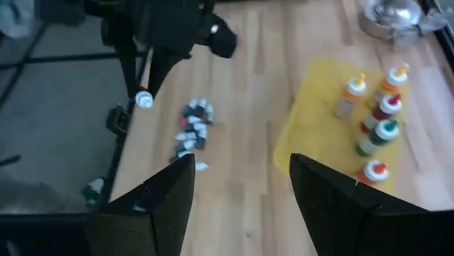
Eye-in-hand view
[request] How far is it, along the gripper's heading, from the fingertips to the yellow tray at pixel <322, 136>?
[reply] 338 mm
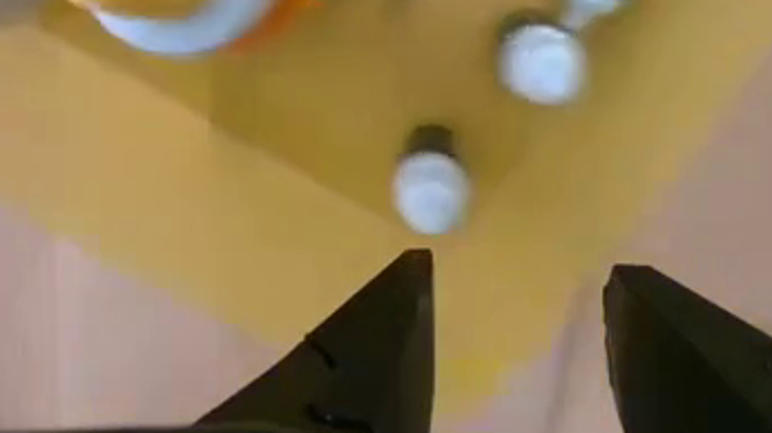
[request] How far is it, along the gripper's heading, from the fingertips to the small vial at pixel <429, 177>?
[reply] 66 mm
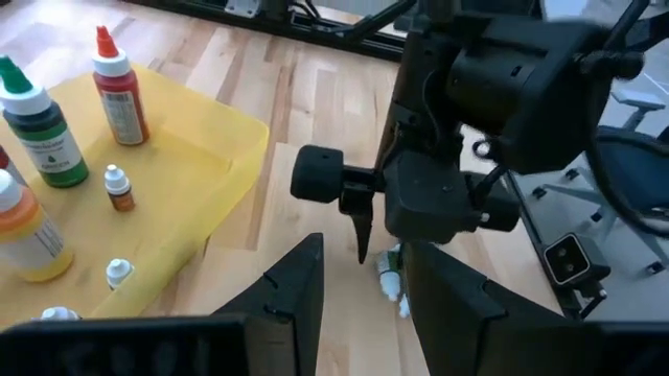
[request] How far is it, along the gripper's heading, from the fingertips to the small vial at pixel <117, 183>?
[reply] 172 mm
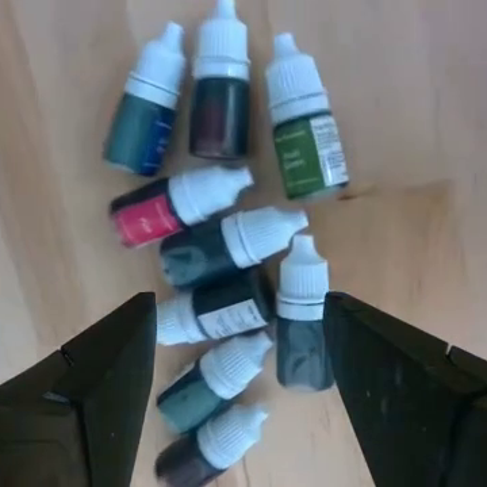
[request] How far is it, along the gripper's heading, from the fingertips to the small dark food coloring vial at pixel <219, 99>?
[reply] 41 mm
